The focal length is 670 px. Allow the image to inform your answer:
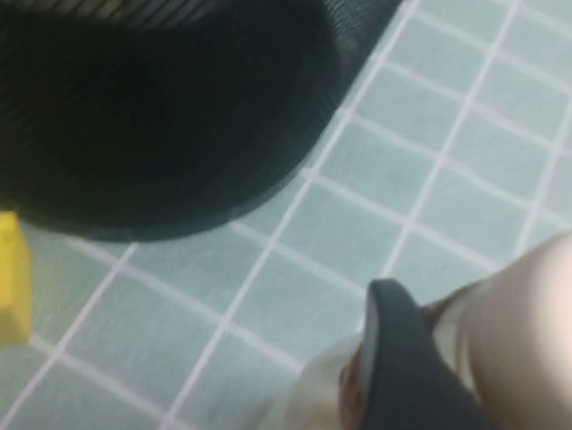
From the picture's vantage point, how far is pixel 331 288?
1.080 feet

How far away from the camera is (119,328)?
0.315 metres

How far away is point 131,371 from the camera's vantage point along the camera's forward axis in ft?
0.997

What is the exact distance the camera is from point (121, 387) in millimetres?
300

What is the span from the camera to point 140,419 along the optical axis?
0.953 ft

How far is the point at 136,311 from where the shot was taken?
320 millimetres
